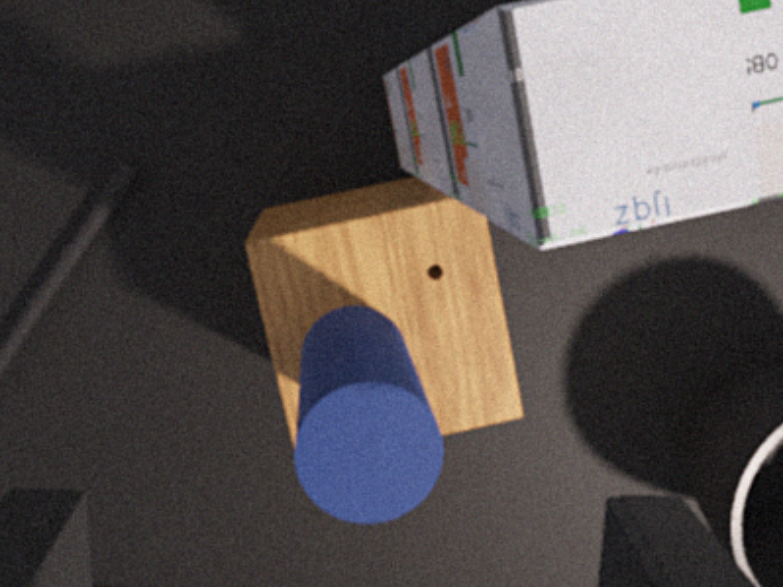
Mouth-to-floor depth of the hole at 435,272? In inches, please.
0.3 inches
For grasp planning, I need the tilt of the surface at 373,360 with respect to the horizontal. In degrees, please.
90 deg
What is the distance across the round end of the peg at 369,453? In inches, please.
1.1 inches
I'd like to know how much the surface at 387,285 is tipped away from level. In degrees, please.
0 deg
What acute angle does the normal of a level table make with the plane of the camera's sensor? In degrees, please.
76 deg
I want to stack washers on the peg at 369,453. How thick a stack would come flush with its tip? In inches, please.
2.3 inches
